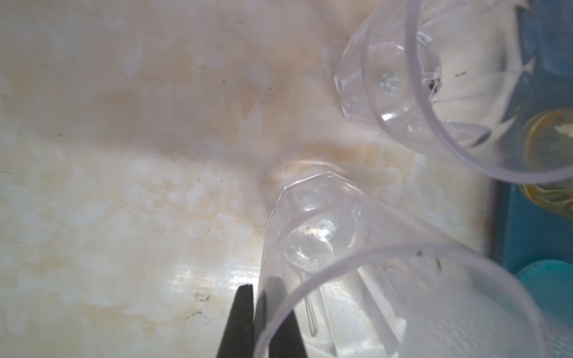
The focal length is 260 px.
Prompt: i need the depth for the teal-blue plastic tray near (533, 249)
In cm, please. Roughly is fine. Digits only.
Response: 20

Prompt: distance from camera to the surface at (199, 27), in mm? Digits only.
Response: 140

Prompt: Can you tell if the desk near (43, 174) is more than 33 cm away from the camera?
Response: no

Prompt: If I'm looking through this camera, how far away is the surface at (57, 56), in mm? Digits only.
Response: 129

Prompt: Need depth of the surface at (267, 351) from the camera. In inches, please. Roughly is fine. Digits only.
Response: 3

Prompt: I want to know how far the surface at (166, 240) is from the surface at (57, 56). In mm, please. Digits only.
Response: 120

